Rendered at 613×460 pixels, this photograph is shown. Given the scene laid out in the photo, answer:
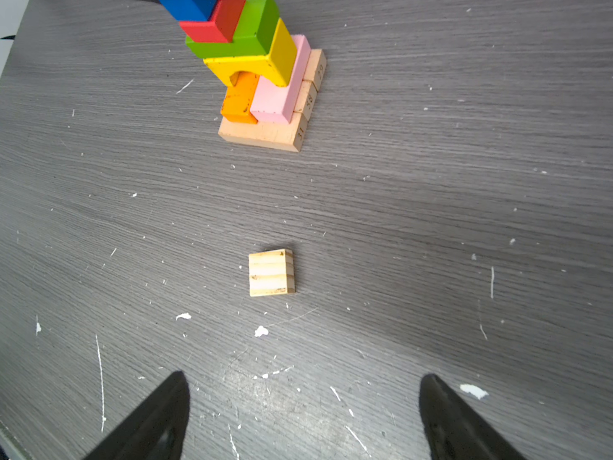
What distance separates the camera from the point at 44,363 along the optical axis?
29.3 centimetres

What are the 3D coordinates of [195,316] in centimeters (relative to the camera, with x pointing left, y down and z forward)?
(9.2, 6.7, 23.4)

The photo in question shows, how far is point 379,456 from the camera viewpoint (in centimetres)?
16.8

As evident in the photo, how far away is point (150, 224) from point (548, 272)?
306 mm

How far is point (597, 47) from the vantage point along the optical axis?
164 millimetres

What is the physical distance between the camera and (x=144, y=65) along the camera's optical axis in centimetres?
32.1

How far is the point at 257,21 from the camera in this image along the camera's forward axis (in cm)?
16.6

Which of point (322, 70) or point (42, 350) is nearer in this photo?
point (322, 70)

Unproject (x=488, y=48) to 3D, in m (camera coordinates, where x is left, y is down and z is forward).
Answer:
(-0.120, -0.112, 0.186)

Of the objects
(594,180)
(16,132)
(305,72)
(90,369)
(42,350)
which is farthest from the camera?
(16,132)

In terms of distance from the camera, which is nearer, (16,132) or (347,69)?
(347,69)

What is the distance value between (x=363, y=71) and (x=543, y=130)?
12.4 cm

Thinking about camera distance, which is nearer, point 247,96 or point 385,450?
point 385,450

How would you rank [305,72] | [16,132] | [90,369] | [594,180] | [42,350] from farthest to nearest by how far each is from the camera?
[16,132] → [42,350] → [90,369] → [305,72] → [594,180]

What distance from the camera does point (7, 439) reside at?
0.291 m

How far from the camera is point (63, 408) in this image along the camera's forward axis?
27.1 cm

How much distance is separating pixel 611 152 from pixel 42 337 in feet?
1.625

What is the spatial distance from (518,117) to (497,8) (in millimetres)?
76

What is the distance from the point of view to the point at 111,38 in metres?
0.356

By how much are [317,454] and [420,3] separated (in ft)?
0.995

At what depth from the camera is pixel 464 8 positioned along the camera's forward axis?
0.645 feet

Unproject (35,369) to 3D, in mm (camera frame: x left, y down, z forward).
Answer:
(287, 138, 297)
